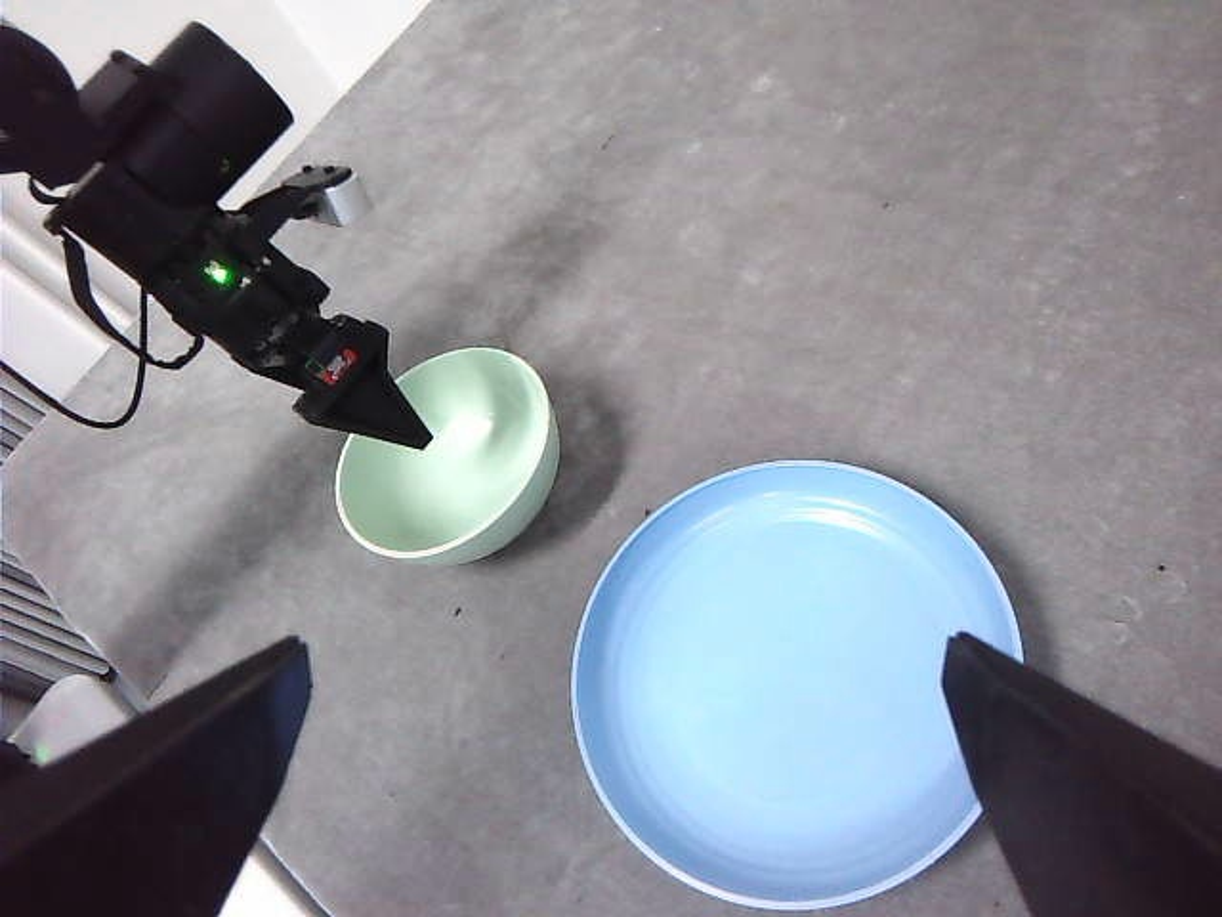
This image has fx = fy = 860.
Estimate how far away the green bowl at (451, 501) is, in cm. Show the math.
True span ≈ 13.2 cm
Opposite edges: (377, 551), (534, 370)
Span in pixels = √((534 - 377)² + (551 - 370)²) = 240 px
Distance = focal length · true span / span in pixels = 860 · 13.2 / 240 = 47.3 cm
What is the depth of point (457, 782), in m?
0.43
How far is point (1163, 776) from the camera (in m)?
0.08
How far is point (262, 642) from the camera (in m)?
0.52
